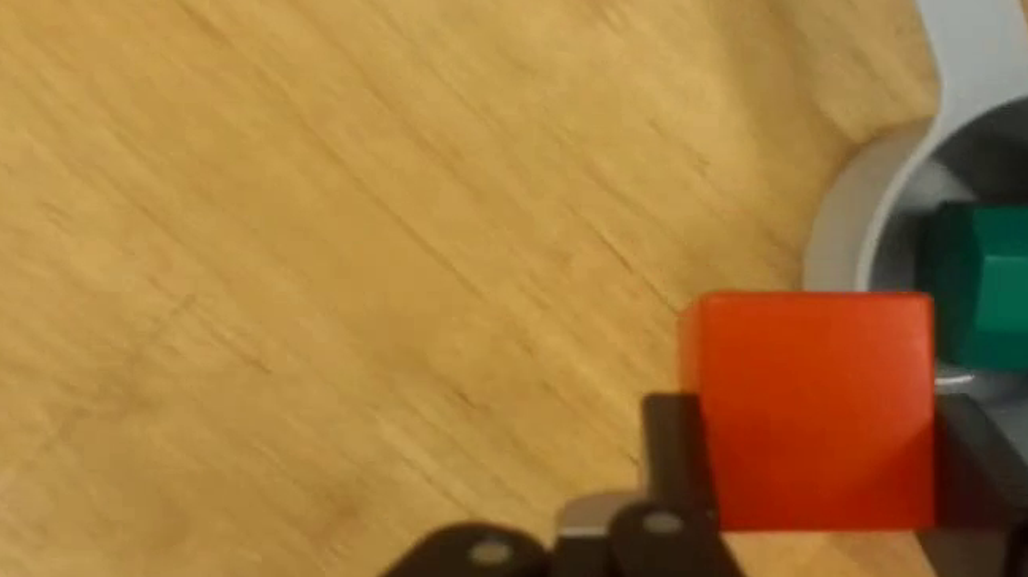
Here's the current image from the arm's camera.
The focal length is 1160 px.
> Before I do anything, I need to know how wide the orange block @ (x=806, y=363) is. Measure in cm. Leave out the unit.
3.2
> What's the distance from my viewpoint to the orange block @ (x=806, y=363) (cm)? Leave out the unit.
15.9
